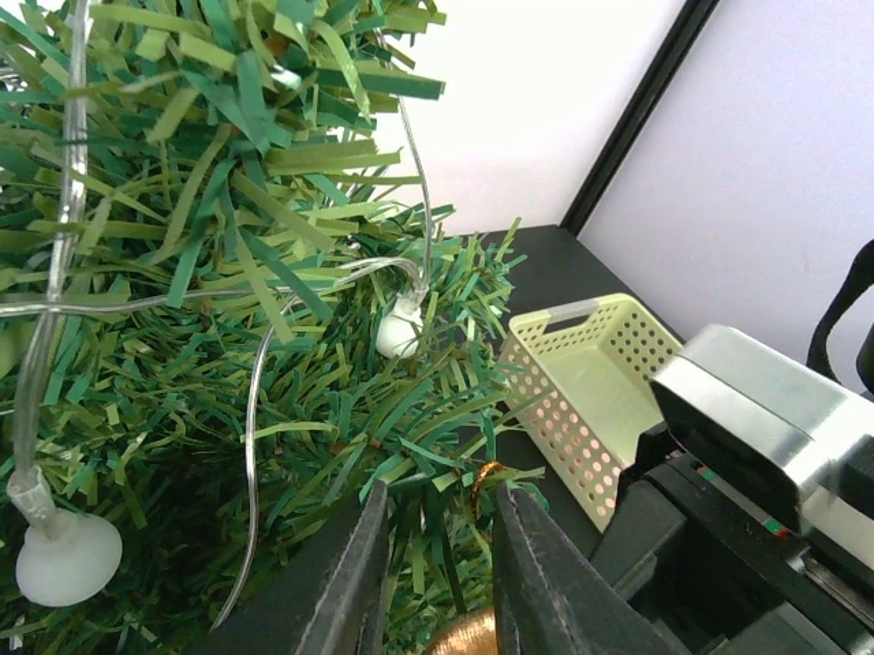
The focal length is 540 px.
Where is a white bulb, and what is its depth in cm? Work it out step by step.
Pixel: (68, 560)
Edges: (54, 606), (83, 515)
Apparent size = sqrt((83 - 54)^2 + (606 - 515)^2) = 96 px
Actual size: about 1.6 cm
Distance = focal length * actual size / apparent size = 540 * 1.6 / 96 = 9.0 cm
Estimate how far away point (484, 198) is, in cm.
78.9
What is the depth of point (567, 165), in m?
0.84
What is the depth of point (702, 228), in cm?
78.9
